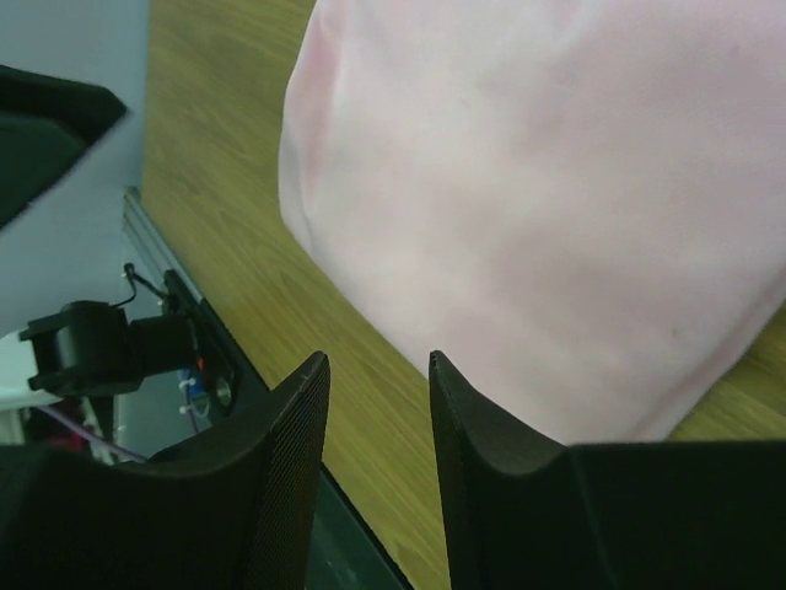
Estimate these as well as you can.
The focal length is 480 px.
The lateral shift required before the jaws line up with the pink cloth at (536, 184) is six centimetres to the right.
The along-axis distance from the fingertips to the pink cloth at (536, 184) works out to seven centimetres.
